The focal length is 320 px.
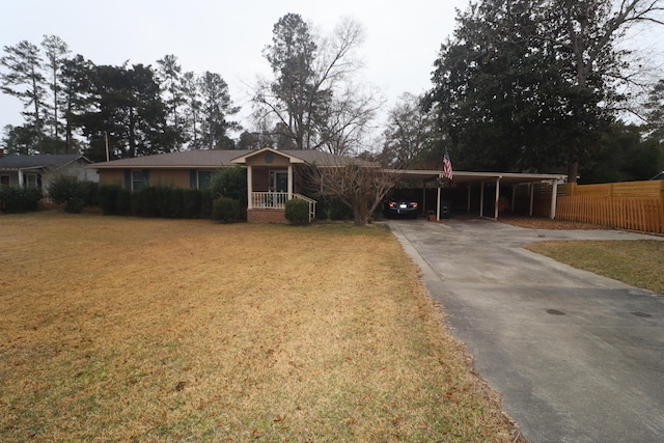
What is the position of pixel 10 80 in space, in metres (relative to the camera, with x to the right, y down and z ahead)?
(-33.83, -14.87, 34.16)

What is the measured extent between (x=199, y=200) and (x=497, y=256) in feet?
45.1

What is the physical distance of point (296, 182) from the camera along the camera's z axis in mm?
16750

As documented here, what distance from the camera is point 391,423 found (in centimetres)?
207

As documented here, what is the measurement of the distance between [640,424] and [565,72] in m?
22.1

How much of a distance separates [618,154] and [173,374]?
101 feet

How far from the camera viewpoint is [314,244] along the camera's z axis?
9.54 metres

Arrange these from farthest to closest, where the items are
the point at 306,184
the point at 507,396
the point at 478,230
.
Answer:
1. the point at 306,184
2. the point at 478,230
3. the point at 507,396

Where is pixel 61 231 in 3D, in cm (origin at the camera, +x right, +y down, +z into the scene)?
(-943, 36, 1131)

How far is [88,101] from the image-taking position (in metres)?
33.5

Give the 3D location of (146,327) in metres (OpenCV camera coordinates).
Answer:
(-2.06, 1.18, 3.61)

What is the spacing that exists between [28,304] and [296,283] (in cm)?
360

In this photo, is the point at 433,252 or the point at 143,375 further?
the point at 433,252

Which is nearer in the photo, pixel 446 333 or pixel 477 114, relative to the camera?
pixel 446 333

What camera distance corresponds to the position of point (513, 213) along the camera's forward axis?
20.9 metres

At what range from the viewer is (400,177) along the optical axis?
17.0 meters

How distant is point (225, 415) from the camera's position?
7.05ft

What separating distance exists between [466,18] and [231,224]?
65.2 feet

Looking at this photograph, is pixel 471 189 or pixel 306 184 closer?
pixel 306 184

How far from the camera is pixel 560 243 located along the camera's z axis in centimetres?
951

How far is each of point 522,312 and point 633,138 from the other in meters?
28.8

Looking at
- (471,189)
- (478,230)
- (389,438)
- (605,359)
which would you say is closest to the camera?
(389,438)

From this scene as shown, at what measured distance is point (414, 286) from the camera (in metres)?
5.21
